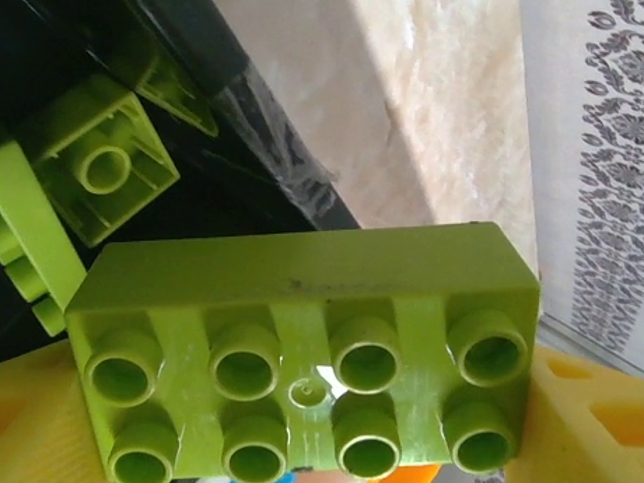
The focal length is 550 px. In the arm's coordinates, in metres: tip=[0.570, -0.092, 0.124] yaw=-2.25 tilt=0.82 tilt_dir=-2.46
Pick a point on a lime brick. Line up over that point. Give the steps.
Lime brick: at (301, 346)
Spot straight below the gripper: (310, 369)
Gap right in the image ~ -0.008 m
Gap up in the image ~ 0.019 m
Image right, in the arm's axes = (cos(yaw), sin(yaw)) = (cos(-2.25), sin(-2.25)) = (-0.628, -0.778)
Image up, in the arm's axes = (-sin(yaw), cos(yaw)) = (0.778, -0.628)
Move = gap right * image right + gap up * image up = -0.008 * (-0.628, -0.778) + 0.019 * (0.778, -0.628) = (0.020, -0.006) m
Target = tip + move = (0.570, -0.092) + (0.020, -0.006) = (0.590, -0.098) m
Distance to move = sqrt(0.020**2 + (-0.006)**2) = 0.021 m
Lined up before moving (within 0.02 m)? 0.021 >= 0.02, so no
